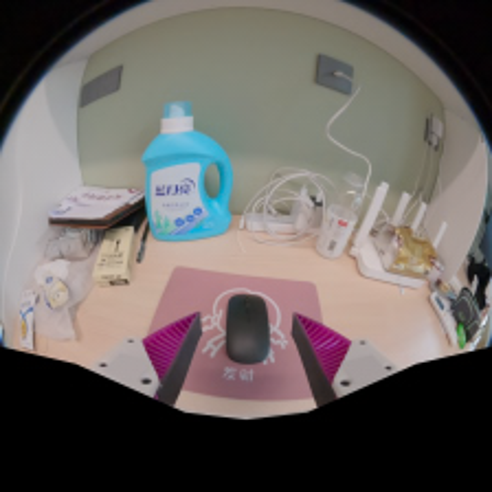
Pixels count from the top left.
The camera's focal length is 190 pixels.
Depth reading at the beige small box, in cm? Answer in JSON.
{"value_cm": 27.8}
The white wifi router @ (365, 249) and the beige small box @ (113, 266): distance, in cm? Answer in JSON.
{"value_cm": 52.0}
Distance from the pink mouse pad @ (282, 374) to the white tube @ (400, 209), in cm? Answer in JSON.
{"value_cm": 45.6}
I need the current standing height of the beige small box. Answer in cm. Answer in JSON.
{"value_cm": 3.3}
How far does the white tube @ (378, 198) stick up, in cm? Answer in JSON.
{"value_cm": 18.0}
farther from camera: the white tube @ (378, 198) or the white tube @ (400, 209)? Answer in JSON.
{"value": "white tube @ (400, 209)"}
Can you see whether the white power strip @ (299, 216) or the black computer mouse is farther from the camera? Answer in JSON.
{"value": "white power strip"}
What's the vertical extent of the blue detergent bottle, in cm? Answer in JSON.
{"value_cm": 26.3}
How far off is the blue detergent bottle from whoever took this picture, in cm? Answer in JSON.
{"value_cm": 34.8}
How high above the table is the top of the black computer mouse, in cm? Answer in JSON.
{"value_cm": 3.0}
